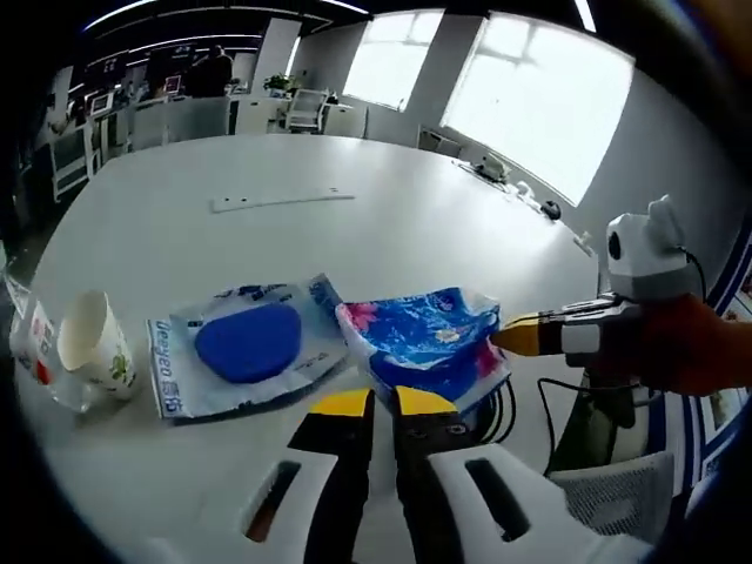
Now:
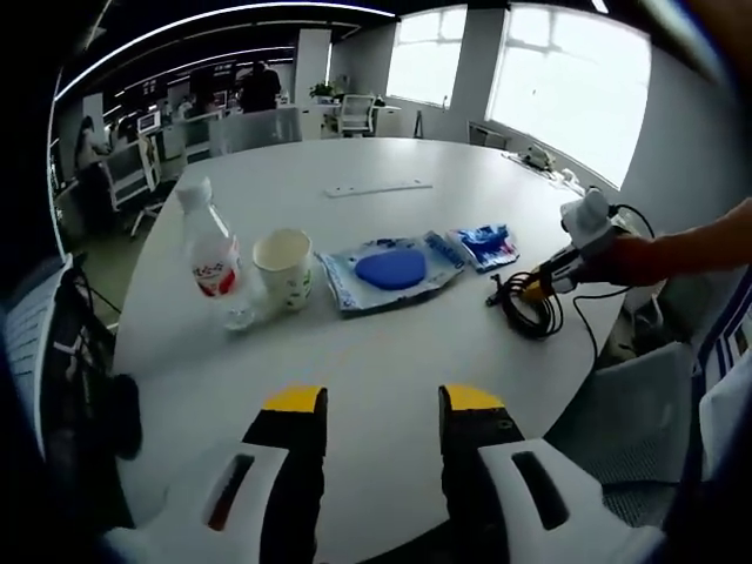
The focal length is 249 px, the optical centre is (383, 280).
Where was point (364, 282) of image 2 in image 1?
[204, 367]
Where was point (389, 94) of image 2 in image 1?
[346, 93]
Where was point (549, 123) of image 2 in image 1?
[508, 134]
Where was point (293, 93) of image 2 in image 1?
[250, 84]
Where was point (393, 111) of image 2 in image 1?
[345, 109]
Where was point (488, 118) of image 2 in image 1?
[443, 124]
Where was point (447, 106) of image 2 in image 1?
[402, 109]
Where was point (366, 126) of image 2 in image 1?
[314, 123]
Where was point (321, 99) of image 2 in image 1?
[274, 92]
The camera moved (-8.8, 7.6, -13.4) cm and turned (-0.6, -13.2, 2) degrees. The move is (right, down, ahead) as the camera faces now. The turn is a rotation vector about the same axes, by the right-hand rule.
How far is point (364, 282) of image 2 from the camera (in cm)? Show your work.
Match in image 1: (204, 367)
Lens distortion: too large to triangulate
Depth by eye ≈ 33.5 cm
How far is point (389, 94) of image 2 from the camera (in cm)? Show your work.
Match in image 1: (346, 93)
Lens distortion: too large to triangulate
Depth by eye ≈ 366.7 cm
